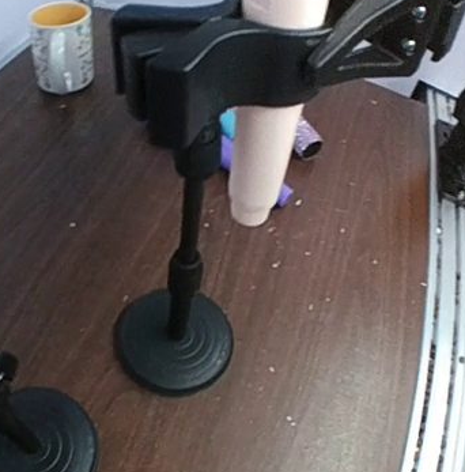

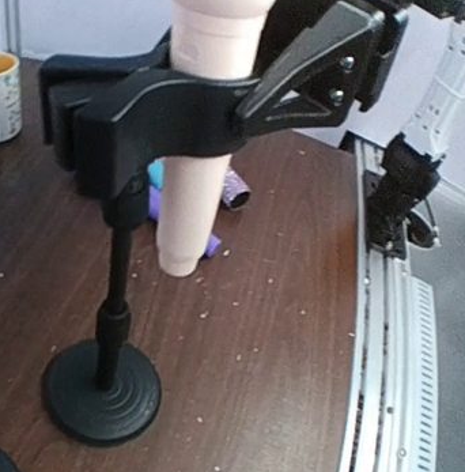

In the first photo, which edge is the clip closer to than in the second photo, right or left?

Right.

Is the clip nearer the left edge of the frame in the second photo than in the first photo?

Yes.

